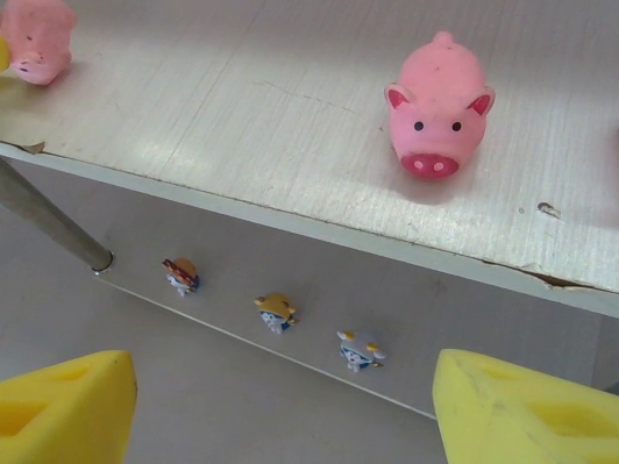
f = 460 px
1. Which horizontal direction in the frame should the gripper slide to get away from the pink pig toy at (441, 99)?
left
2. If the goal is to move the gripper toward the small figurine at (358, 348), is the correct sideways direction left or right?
right
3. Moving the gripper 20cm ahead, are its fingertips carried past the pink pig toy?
Yes
